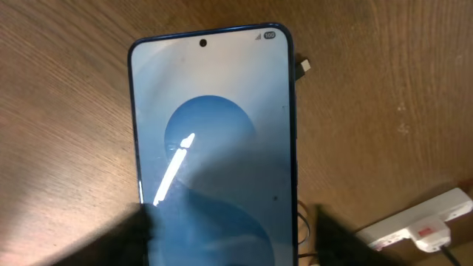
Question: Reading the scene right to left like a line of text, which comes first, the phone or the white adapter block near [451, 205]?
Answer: the white adapter block

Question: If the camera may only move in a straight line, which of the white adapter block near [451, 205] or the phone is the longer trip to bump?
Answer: the white adapter block

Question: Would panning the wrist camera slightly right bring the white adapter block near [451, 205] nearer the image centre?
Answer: yes

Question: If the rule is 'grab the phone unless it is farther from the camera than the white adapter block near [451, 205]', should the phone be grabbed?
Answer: yes

